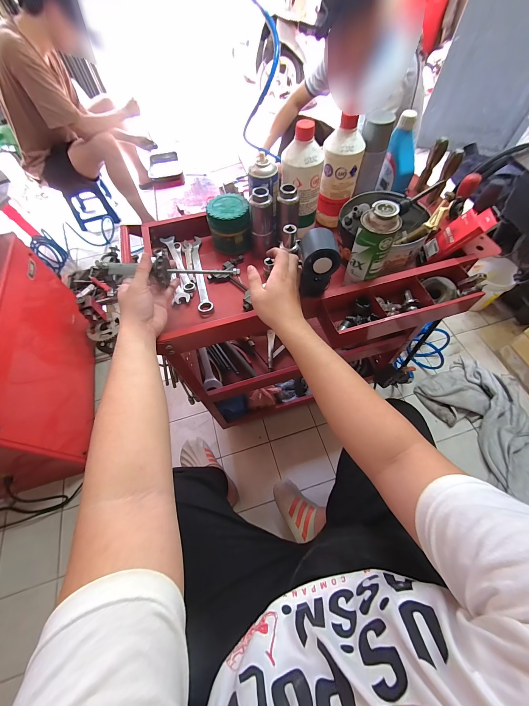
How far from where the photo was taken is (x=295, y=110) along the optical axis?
125.7cm

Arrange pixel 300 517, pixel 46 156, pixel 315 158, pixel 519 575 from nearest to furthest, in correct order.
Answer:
pixel 519 575 < pixel 315 158 < pixel 300 517 < pixel 46 156

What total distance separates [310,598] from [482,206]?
746 millimetres

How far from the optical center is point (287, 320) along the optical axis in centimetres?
42.6

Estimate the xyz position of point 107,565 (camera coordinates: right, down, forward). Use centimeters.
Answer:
(-12.8, 17.2, 21.5)

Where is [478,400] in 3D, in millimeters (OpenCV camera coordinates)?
(883, 198, 1095)

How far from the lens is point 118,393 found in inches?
13.15

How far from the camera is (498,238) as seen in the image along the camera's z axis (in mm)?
1276

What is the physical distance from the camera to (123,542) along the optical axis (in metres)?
0.23

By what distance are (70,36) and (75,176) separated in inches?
24.10

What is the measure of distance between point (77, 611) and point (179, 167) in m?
2.33

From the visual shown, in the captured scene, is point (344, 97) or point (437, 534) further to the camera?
point (344, 97)

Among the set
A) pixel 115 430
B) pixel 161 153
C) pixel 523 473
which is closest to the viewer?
pixel 115 430

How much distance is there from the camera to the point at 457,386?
43.16 inches

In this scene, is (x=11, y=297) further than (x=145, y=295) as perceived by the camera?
Yes

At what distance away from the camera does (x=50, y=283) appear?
116.4 centimetres

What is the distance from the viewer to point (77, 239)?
180.9 centimetres

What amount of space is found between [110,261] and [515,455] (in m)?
1.42

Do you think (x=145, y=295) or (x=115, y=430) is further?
(x=145, y=295)

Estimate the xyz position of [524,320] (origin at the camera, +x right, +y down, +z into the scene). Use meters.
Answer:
(1.261, -0.157, 1.284)

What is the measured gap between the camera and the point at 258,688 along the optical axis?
0.23 m

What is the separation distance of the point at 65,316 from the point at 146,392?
1242 millimetres

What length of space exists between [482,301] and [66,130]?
2.38m
